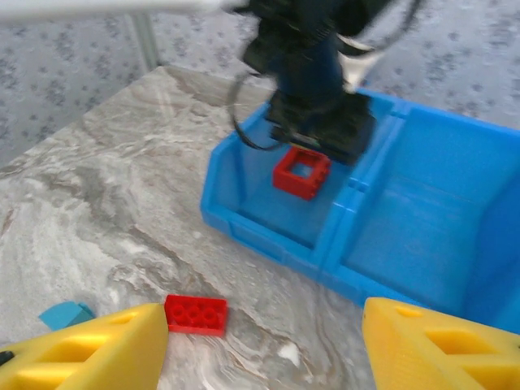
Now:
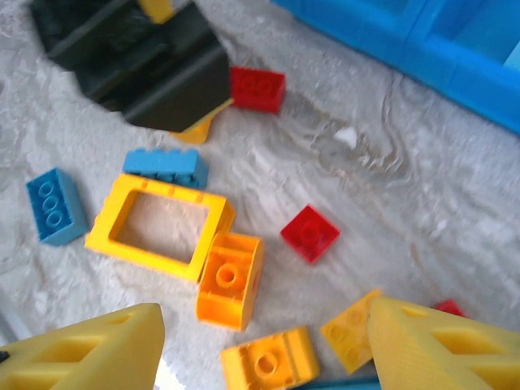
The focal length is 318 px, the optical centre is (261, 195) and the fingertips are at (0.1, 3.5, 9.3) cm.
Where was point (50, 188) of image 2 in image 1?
out of view
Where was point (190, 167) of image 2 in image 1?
out of view
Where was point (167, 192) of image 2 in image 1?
out of view
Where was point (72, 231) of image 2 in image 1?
out of view
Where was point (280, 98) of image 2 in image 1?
[225, 321]
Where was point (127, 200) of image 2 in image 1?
out of view
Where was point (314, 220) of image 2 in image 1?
out of view
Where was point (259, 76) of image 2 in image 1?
[203, 303]
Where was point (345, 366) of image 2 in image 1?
out of view
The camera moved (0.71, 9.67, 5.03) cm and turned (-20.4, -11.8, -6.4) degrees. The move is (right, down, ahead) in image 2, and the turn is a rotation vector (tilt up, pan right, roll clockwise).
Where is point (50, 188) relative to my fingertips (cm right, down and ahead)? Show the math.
In image 1: out of view, so can't triangulate
Depth by eye ≈ 28.1 cm
Right of the camera ≈ -18.8 cm
Down from the camera ≈ -0.7 cm
From the fingertips = (right, down, depth) - fingertips = (-18.8, -0.7, 28.1) - (0.1, 3.5, 9.3) = (-18.9, -4.2, 18.8) cm
Would closing now pinch that exact spot? no
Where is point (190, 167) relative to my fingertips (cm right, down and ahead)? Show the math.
In image 1: out of view, so can't triangulate
Depth by eye ≈ 25.3 cm
Right of the camera = (x - centre x) · depth / focal length = (190 - 261) · 25.3 / 318 = -5.6 cm
Down from the camera = (y - centre y) · depth / focal length = (167 - 195) · 25.3 / 318 = -2.2 cm
From the fingertips = (right, down, depth) - fingertips = (-5.6, -2.2, 25.3) - (0.1, 3.5, 9.3) = (-5.7, -5.7, 16.0) cm
Would closing now pinch that exact spot? no
